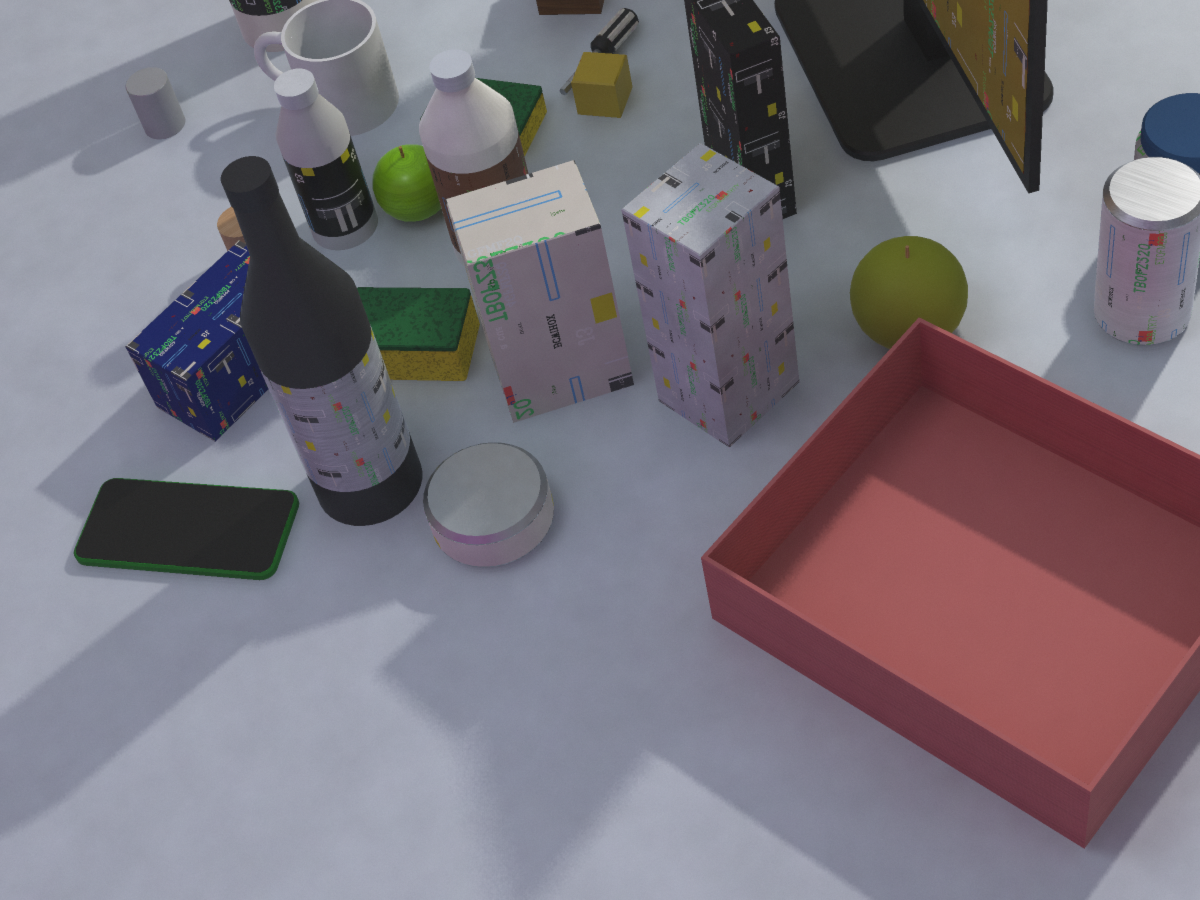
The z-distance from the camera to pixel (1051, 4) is 1.6 m.
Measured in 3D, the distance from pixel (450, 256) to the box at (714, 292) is 0.3 m.
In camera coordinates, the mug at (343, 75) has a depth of 1.5 m.
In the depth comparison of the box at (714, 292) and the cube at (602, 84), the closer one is the box.
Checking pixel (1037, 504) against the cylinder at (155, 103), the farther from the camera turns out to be the cylinder at (155, 103).
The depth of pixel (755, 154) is 1.4 m.
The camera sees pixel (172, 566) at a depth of 1.3 m.
